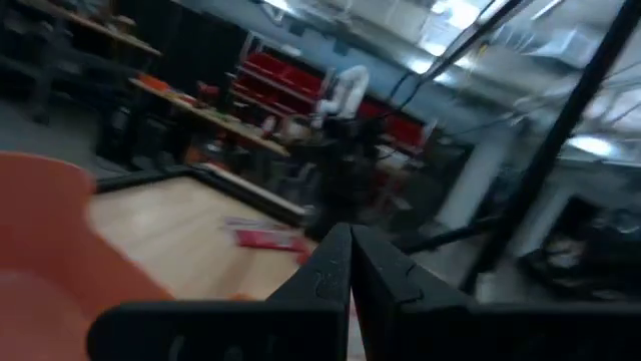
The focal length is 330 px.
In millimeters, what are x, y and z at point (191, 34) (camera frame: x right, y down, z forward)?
(-1477, -1679, 3628)

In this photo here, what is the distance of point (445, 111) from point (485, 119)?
503 mm

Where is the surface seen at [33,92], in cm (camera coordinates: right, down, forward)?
(-263.8, -82.9, 292.6)

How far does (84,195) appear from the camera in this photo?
305 millimetres

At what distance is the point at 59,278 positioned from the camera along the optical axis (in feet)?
0.996

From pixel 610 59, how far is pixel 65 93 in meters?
4.307

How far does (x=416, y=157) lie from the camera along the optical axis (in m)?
4.048

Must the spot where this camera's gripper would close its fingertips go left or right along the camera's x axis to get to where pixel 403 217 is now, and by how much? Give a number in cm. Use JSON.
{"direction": "right", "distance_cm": 84.4}

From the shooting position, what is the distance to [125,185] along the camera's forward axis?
22.17 inches

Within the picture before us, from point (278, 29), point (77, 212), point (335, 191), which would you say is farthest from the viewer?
point (278, 29)

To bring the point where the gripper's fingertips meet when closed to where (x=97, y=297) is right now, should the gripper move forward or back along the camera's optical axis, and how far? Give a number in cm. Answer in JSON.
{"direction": "forward", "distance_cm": 18.0}

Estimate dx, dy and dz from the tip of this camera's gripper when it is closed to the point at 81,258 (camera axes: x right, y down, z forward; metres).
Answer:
(-0.238, 0.051, 0.193)

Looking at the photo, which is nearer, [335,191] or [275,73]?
[335,191]

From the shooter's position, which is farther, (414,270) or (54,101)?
(54,101)

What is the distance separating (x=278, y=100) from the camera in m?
3.783

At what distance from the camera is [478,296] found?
0.701 metres

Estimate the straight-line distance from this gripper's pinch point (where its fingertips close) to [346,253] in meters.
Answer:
0.029

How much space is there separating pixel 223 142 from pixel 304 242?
2419 mm

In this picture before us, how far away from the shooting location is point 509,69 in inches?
148.00

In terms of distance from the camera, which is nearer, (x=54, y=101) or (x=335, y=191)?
(x=335, y=191)

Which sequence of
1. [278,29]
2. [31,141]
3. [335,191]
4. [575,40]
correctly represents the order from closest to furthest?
[335,191], [31,141], [575,40], [278,29]

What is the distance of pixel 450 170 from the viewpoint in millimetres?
4108

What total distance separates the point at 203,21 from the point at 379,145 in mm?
3705

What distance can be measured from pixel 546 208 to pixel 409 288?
15.942ft

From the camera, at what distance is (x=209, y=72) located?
3694 mm

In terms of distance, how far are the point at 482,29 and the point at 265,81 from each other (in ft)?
7.931

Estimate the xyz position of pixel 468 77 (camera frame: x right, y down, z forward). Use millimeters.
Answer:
(1762, -1284, 3908)
